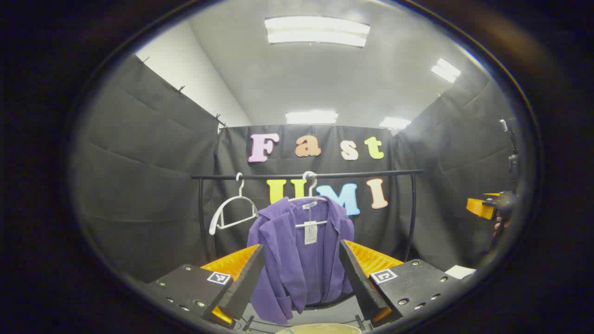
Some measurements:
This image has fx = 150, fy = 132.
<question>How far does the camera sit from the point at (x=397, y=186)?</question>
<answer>About 1038 mm</answer>
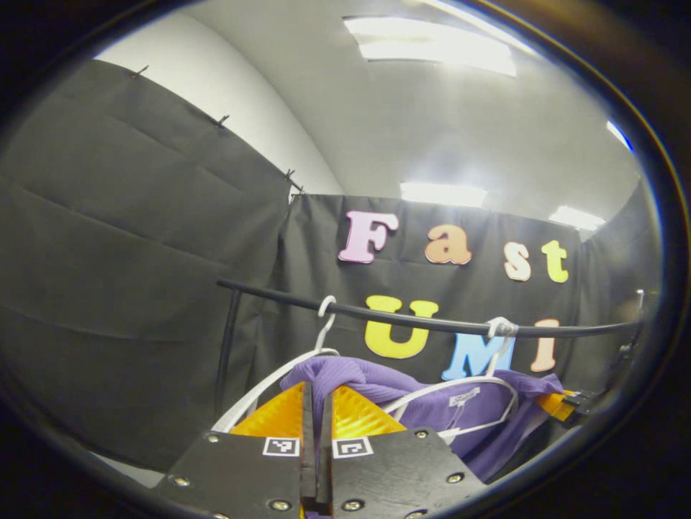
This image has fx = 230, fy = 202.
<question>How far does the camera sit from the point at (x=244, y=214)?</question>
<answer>About 1085 mm</answer>
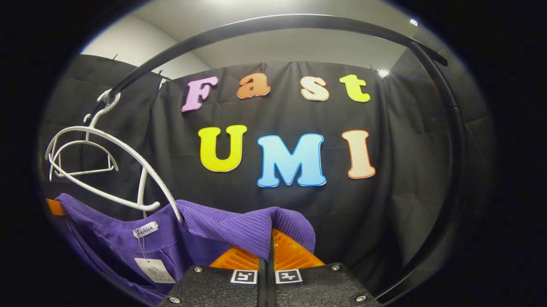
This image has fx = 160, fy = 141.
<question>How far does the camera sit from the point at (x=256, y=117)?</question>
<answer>About 833 mm</answer>
